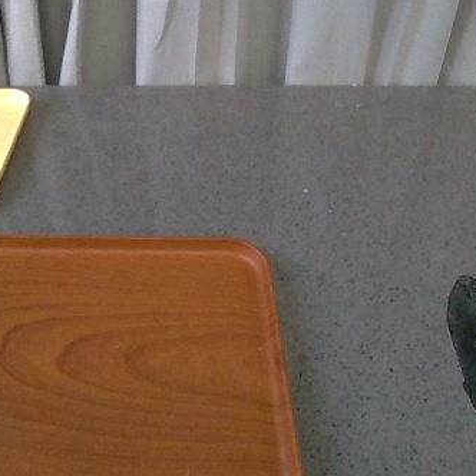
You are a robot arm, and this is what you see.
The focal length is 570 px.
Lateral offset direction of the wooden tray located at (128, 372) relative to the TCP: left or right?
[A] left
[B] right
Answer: [A]
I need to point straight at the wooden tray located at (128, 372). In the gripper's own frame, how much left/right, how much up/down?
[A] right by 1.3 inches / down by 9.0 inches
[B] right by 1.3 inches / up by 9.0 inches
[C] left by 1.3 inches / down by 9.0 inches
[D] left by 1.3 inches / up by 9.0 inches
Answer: [C]
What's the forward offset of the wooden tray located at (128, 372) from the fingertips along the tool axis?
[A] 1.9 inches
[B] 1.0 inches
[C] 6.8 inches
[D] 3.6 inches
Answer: [C]
